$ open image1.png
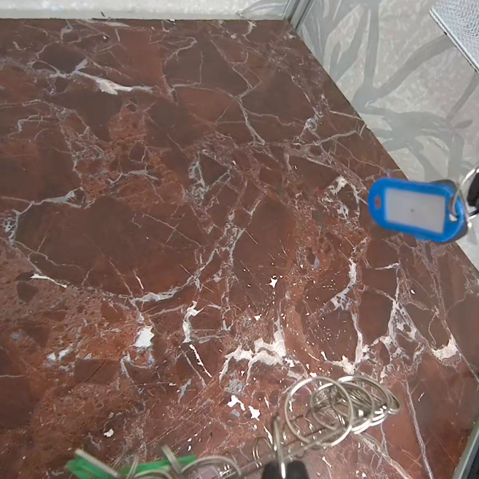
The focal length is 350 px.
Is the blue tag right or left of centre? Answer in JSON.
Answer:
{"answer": "right"}
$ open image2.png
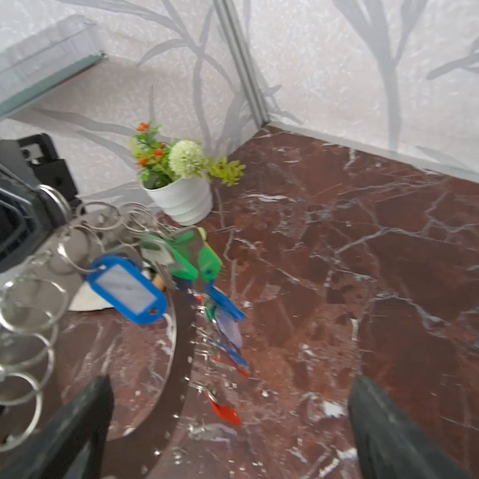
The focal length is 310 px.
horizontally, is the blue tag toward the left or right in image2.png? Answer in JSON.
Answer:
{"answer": "left"}
